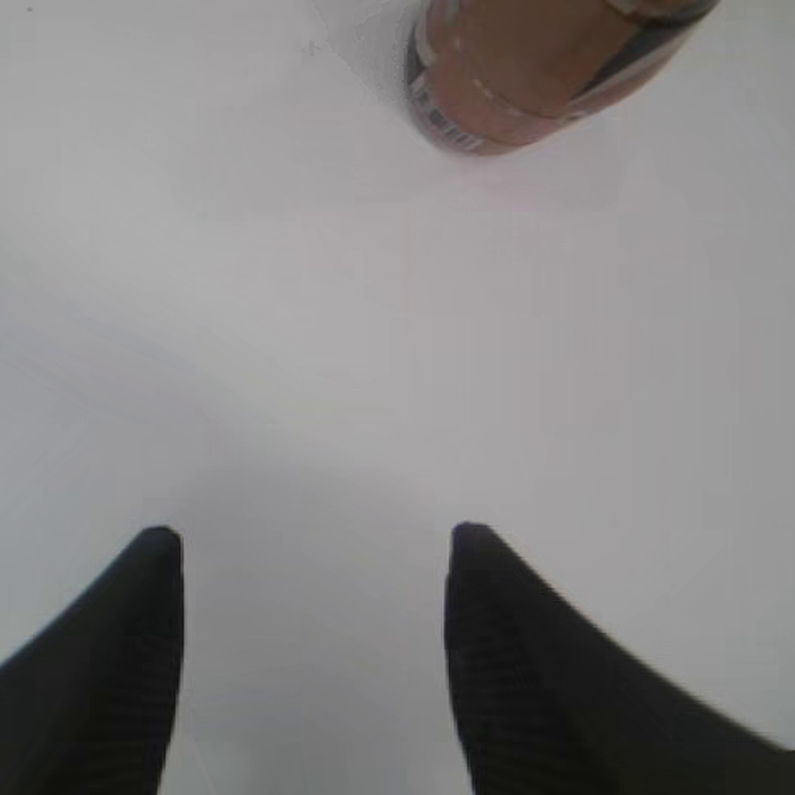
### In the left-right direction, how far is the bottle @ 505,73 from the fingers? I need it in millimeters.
Estimate: 50 mm right.

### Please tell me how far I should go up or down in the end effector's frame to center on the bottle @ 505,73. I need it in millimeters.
Go 69 mm up.

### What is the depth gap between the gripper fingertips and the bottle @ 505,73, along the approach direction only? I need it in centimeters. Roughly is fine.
12 cm or so.

